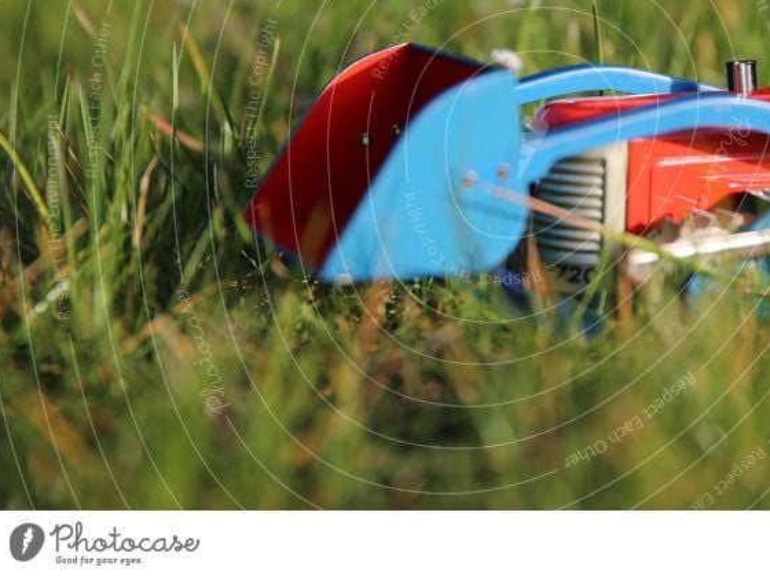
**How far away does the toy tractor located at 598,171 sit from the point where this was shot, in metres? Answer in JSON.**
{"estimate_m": 0.538}

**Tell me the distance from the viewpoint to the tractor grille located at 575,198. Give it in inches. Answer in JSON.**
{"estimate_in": 21.3}

